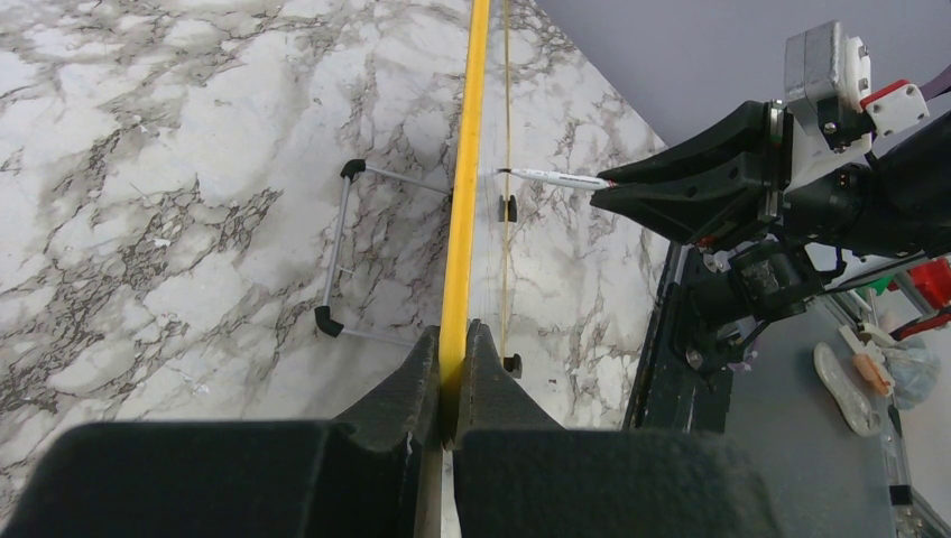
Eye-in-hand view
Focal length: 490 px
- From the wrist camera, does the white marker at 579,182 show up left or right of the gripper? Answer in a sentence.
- In the photo, the white marker at 579,182 is found to the right of the gripper.
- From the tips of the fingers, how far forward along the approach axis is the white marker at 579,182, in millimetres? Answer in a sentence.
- The approach depth from the fingertips to the white marker at 579,182 is about 210 millimetres.
